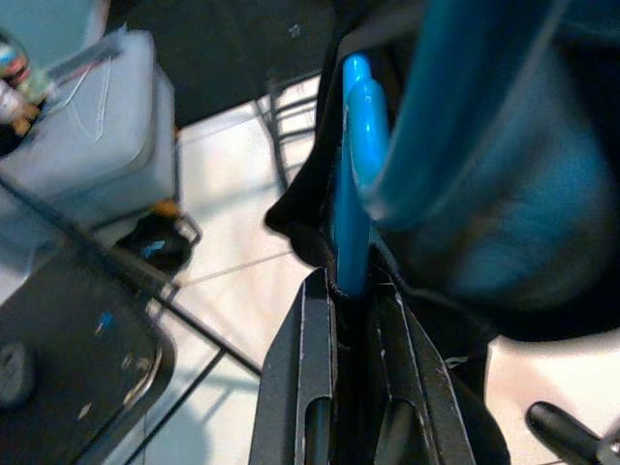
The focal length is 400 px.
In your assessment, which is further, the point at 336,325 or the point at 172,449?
the point at 172,449

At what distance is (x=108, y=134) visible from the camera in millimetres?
879

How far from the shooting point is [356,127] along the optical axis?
0.242ft

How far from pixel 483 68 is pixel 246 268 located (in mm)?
992

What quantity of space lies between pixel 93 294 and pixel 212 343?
0.760 feet

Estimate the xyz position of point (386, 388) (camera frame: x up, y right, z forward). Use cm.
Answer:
(-2.7, 1.2, 6.7)

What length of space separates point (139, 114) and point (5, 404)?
642 mm

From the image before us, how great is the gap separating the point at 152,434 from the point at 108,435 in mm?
258

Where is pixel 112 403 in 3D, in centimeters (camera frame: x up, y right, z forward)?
(-24.0, -27.8, 53.7)

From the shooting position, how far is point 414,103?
0.065m

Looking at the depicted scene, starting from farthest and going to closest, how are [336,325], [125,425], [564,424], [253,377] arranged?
[253,377], [564,424], [125,425], [336,325]

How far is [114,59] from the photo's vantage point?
1.022 meters

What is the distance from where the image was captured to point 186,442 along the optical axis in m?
0.849

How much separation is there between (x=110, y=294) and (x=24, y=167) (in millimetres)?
493

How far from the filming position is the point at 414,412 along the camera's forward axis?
2.51 inches

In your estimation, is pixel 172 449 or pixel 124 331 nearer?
pixel 124 331

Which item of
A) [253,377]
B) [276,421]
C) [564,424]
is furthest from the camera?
[253,377]

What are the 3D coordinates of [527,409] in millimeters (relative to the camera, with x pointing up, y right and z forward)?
(-339, 405, 733)

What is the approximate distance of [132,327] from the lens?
590 mm

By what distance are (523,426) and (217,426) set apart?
2.025 feet

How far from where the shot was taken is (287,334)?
0.077 metres

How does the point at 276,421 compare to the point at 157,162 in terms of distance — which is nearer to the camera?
the point at 276,421

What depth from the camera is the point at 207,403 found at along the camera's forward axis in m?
0.876
